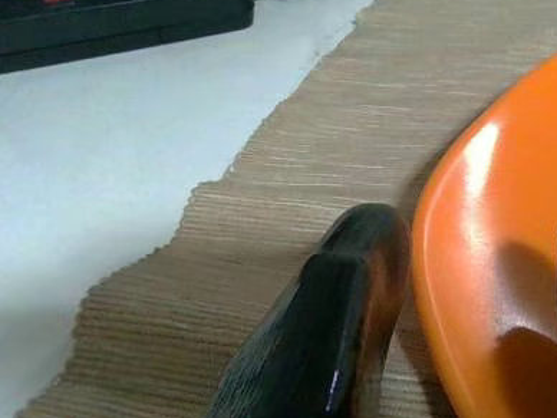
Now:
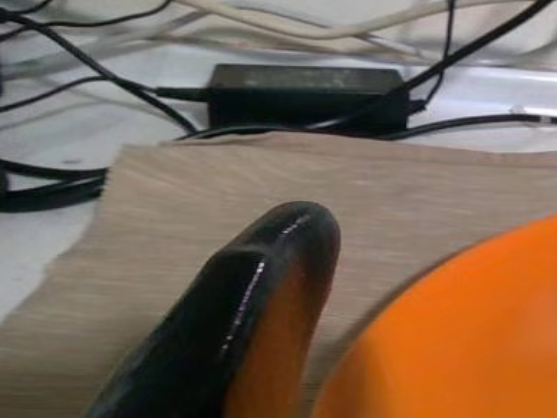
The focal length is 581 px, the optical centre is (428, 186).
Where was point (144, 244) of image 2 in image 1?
out of view
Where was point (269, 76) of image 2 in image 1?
out of view
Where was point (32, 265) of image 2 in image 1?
[351, 15]
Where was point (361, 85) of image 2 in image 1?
out of view
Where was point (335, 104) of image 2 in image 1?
out of view
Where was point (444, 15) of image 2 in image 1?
out of view
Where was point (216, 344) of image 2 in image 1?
on the gripper
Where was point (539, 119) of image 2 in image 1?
out of view
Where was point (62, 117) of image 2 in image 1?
out of view
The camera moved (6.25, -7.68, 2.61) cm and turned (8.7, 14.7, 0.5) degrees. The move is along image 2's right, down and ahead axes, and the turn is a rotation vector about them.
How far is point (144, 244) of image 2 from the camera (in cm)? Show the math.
Same point in image 1: out of view, so can't triangulate
Estimated depth: about 26.8 cm
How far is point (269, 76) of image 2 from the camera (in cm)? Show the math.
Same point in image 1: out of view, so can't triangulate
Estimated depth: about 40.7 cm
